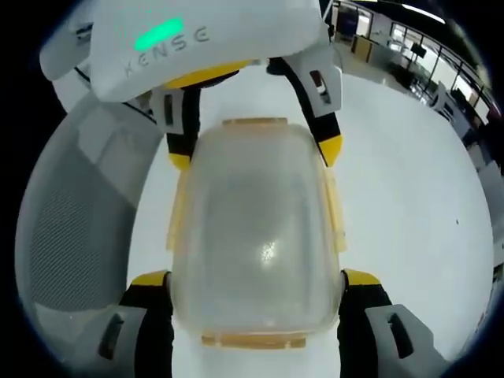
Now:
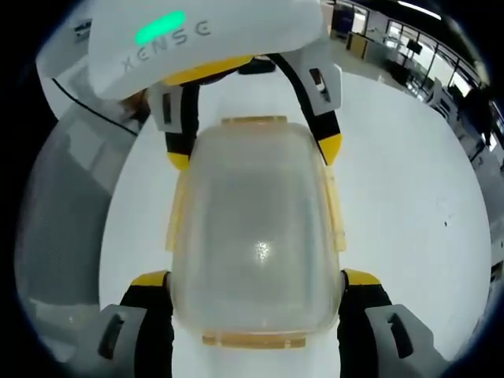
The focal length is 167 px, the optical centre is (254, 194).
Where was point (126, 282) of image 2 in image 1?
hidden
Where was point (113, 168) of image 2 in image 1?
[138, 162]
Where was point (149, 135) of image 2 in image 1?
hidden
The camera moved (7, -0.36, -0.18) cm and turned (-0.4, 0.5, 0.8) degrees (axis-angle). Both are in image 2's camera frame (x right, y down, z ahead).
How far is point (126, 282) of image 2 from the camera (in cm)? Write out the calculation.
Same point in image 1: hidden, so can't triangulate
Depth by eye: about 15.1 cm
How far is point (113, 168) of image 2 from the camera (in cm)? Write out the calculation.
Same point in image 1: (138, 162)
Lens distortion: too large to triangulate
Depth by eye: about 24.2 cm
